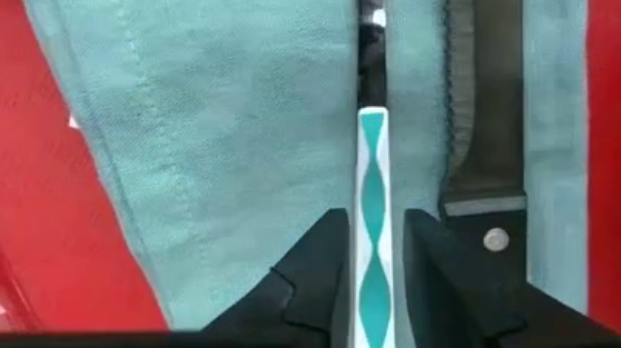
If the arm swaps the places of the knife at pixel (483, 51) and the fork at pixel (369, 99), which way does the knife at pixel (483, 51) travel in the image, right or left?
left

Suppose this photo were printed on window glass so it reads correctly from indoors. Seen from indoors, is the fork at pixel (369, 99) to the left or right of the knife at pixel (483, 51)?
left

